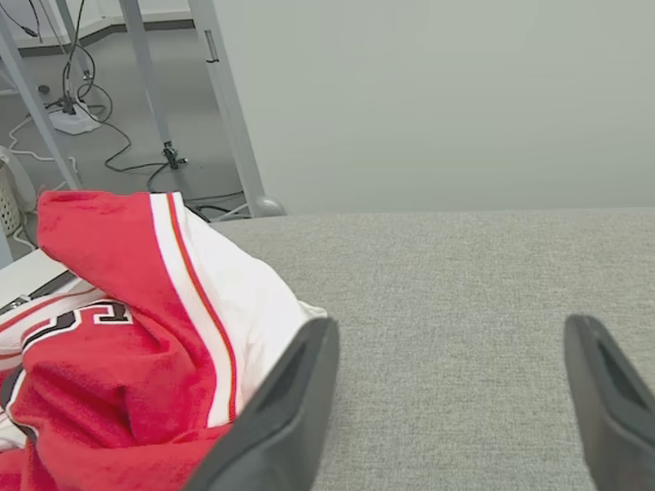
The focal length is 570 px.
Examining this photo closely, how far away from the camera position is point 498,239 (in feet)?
1.26

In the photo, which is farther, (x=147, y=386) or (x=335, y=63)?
(x=335, y=63)

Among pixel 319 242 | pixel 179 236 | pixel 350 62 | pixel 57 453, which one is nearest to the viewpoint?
pixel 57 453

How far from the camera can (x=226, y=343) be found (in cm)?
28.7

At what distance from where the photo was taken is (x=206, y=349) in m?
0.29

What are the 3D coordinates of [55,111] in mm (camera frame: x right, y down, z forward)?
(-797, -395, 1873)

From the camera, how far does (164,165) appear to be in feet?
4.76

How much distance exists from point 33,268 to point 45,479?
2.127 ft

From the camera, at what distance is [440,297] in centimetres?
33.3

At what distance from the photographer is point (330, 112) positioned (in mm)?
653

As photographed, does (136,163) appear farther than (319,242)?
Yes

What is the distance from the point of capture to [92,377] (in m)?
0.24

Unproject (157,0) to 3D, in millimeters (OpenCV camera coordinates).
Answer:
(-675, -991, 2533)

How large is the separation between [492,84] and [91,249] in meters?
0.43

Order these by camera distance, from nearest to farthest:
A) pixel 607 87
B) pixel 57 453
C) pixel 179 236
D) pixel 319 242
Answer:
pixel 57 453 < pixel 179 236 < pixel 319 242 < pixel 607 87

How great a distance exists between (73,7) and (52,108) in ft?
2.06

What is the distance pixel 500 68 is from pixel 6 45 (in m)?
0.98

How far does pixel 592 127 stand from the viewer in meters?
0.57

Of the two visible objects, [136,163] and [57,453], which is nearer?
[57,453]

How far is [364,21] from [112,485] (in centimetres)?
50.1

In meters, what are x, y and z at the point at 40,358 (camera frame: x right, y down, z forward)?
(-0.113, 0.046, 0.242)

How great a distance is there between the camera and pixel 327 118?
2.157 feet

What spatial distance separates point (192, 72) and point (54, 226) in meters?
1.90
